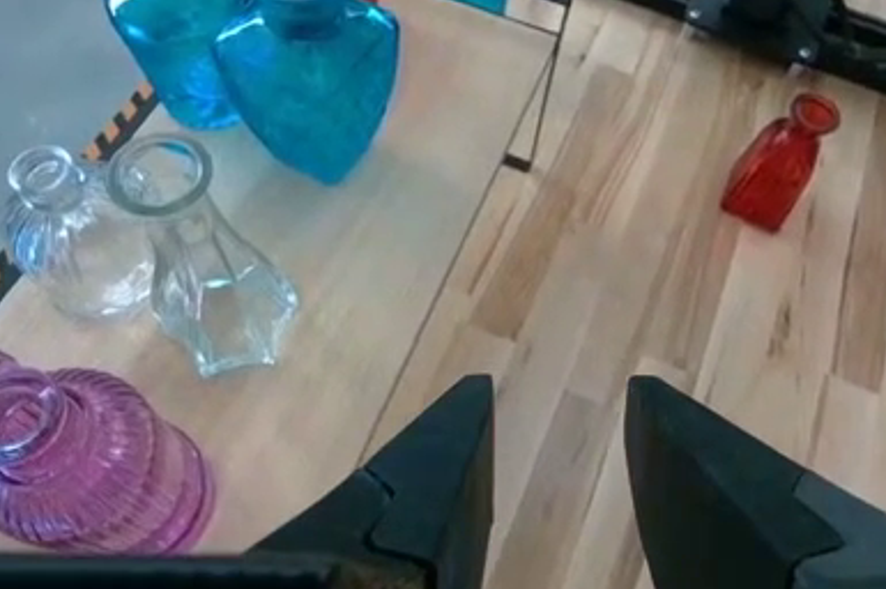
Q1. If the image is cropped to the columns between its left edge and the large teal-blue vase at column 309, row 47's center, is the ribbed pink vase at column 90, row 477's center inside the crop?
A1. yes

Q2. To centre the ribbed pink vase at column 90, row 477, which direction would be productive to pan, left or right?
A2. left

Q3. Pulling the large teal-blue vase at column 309, row 47 to centre it in the picture: is the leading edge its right or left side?
A3. right

